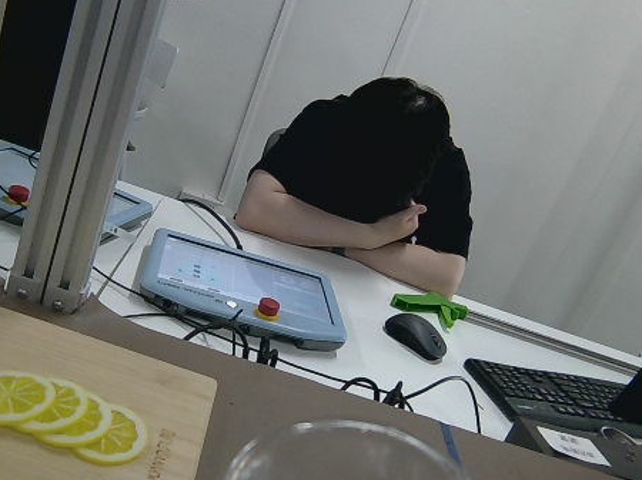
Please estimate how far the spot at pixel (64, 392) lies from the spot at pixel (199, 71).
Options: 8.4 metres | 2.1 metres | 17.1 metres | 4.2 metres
2.1 metres
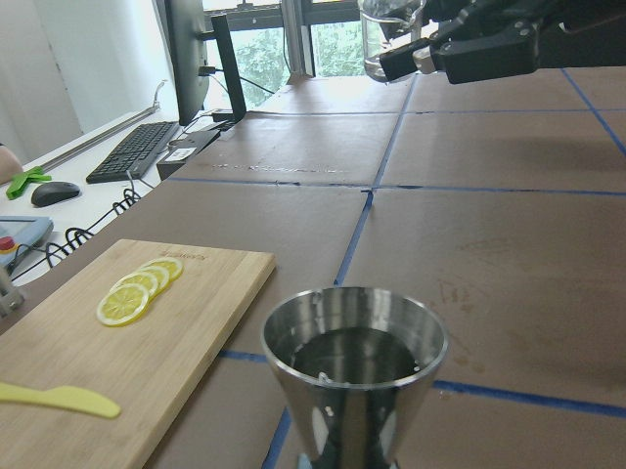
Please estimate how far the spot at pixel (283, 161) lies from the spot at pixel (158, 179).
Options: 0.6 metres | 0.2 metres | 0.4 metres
0.4 metres
